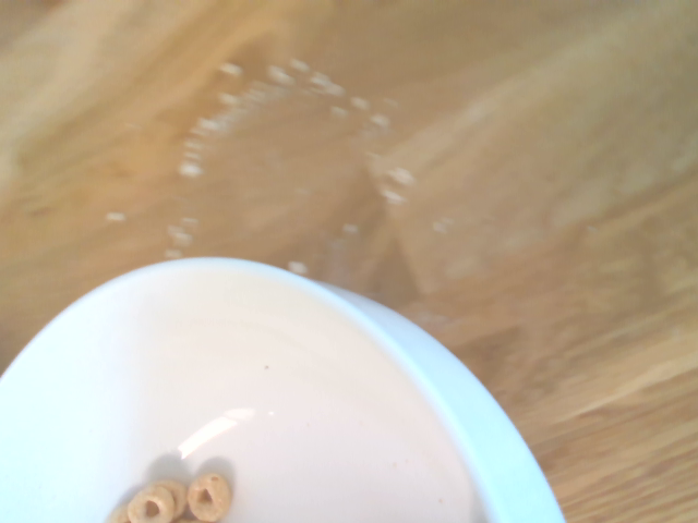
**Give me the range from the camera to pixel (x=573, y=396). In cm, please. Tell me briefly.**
It's 18.2 cm away.

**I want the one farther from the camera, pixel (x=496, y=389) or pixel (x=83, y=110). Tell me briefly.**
I think pixel (x=83, y=110).

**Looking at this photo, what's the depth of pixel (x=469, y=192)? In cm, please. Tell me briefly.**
Pixel (x=469, y=192) sits about 20.7 cm away.

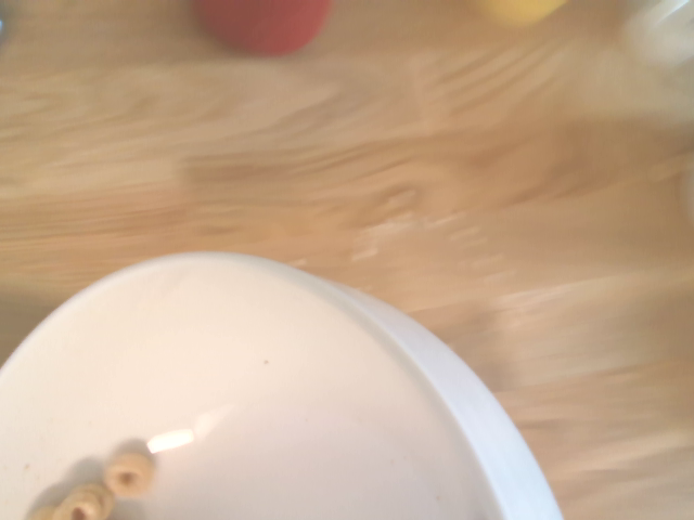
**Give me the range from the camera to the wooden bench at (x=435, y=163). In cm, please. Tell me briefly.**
It's 38.1 cm away.

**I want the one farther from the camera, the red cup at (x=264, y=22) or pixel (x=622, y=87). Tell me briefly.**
I think pixel (x=622, y=87).

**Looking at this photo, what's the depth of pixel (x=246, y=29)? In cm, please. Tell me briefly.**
Pixel (x=246, y=29) sits about 34.7 cm away.

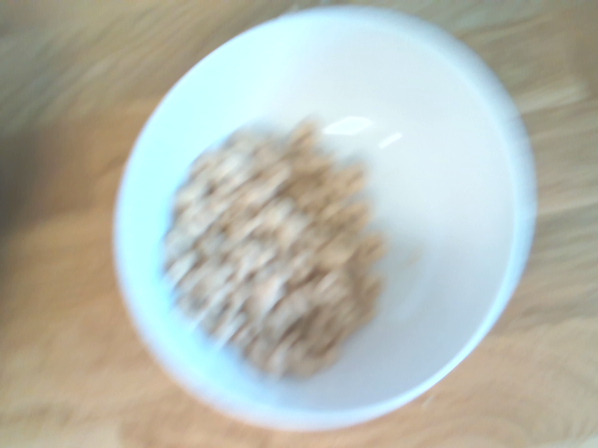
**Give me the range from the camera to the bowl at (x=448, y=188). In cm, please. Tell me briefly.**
It's 25.2 cm away.

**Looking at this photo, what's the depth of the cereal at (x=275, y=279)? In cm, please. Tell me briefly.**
The cereal at (x=275, y=279) sits about 24.7 cm away.

